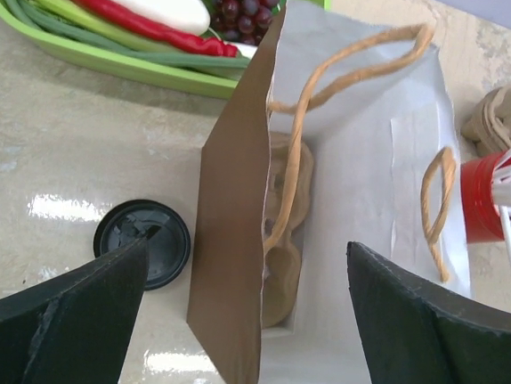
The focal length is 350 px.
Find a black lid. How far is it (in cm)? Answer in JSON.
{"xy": [133, 220], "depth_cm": 36.7}
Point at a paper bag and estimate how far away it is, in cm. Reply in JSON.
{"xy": [376, 132], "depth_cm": 27.9}
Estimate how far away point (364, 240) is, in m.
0.279
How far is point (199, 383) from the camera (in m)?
0.382
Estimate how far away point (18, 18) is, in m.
0.338
